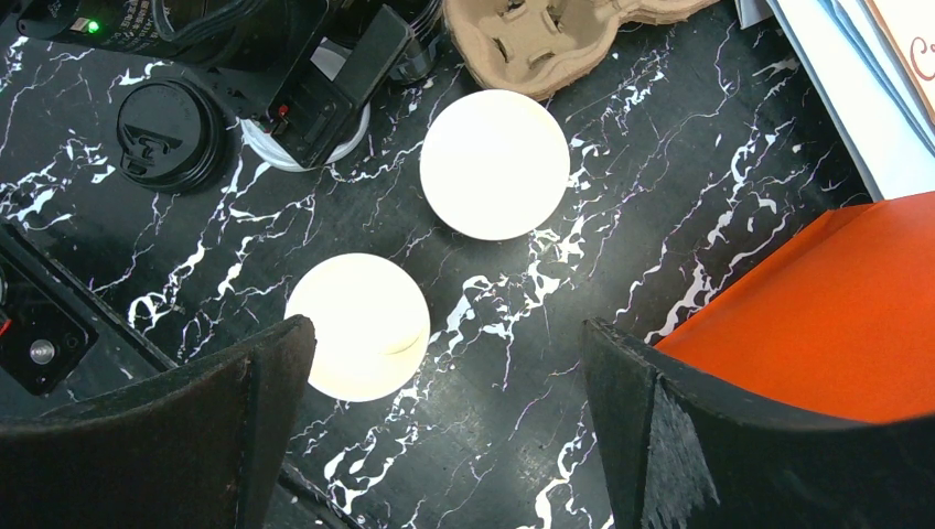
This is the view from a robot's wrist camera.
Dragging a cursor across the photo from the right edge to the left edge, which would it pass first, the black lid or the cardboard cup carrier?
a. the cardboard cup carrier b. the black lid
a
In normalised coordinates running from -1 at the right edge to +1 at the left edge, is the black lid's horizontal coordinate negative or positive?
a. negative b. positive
b
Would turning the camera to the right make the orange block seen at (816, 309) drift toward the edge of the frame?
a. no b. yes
a
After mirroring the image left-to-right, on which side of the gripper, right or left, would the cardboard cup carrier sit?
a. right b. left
b
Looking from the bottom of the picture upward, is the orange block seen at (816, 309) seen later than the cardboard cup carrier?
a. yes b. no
b
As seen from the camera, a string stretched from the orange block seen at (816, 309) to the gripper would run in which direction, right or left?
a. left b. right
a
